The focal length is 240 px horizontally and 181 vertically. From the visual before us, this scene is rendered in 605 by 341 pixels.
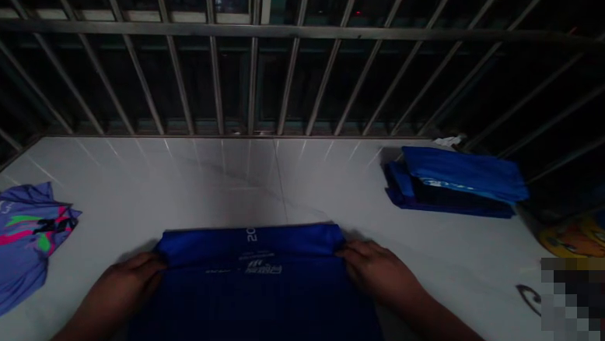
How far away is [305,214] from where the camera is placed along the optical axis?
0.645 m

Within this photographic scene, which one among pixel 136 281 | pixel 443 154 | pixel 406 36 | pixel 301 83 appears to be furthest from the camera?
pixel 301 83

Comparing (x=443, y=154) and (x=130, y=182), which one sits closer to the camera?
(x=443, y=154)

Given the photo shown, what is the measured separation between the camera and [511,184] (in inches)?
27.48

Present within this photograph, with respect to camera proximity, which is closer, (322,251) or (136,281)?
(136,281)

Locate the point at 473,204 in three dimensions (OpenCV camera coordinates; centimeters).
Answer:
(41.8, 10.2, 73.9)

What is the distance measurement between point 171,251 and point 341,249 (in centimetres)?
35.0

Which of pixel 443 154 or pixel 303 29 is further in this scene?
pixel 443 154

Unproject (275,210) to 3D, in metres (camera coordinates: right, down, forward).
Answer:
(-0.072, 0.127, 0.614)

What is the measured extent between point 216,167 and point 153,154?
0.252 metres

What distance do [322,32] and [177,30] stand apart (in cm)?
32.7

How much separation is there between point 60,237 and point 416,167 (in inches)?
33.11

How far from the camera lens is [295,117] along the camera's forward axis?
2.964 feet

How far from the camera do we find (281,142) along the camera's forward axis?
0.889m

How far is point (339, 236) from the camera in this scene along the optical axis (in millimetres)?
578

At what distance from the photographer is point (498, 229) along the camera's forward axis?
29.54 inches

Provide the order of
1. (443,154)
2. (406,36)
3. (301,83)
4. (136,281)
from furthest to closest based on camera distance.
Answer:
1. (301,83)
2. (443,154)
3. (406,36)
4. (136,281)

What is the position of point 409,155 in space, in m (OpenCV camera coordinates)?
(0.271, -0.060, 0.712)

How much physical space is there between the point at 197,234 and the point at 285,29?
2.114ft

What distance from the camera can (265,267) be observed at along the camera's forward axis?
513 mm

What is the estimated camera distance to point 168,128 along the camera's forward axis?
754 mm

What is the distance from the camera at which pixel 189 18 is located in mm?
477

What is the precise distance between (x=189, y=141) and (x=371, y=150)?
684 mm
